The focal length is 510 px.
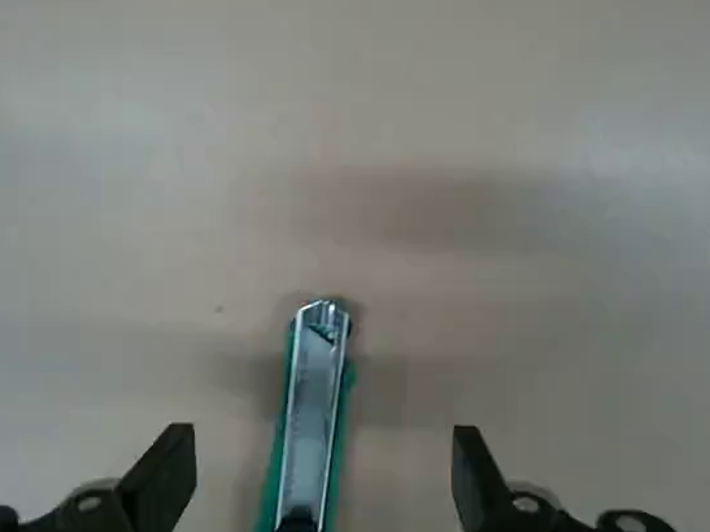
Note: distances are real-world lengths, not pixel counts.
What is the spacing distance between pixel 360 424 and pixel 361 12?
174 millimetres

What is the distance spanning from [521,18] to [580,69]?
0.032 meters

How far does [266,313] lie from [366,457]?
0.267 feet

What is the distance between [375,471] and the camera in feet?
0.758

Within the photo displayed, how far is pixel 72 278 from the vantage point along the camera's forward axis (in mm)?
211

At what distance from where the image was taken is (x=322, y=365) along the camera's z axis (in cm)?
20.8

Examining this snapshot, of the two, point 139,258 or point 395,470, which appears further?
point 395,470

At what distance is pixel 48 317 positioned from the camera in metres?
0.214

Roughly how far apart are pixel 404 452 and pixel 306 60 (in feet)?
0.573

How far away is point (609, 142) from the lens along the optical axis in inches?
8.22

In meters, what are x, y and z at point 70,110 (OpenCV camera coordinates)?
(-0.113, -0.062, 0.200)

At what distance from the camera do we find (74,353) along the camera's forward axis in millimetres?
217

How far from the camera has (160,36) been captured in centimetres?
19.7

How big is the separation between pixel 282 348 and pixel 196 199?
7.3 centimetres

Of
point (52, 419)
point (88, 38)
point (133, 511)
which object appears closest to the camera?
point (133, 511)

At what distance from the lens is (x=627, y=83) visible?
0.205 m

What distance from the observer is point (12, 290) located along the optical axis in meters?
0.211

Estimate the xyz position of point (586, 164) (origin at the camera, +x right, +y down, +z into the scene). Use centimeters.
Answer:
(9.6, -4.2, 21.0)

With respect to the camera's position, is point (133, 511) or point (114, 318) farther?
point (114, 318)

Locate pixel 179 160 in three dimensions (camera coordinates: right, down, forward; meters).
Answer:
(-0.071, -0.043, 0.205)

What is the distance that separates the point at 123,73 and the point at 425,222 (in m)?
0.134

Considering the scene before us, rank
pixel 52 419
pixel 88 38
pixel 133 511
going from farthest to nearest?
pixel 52 419 > pixel 88 38 > pixel 133 511

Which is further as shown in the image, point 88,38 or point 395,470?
point 395,470
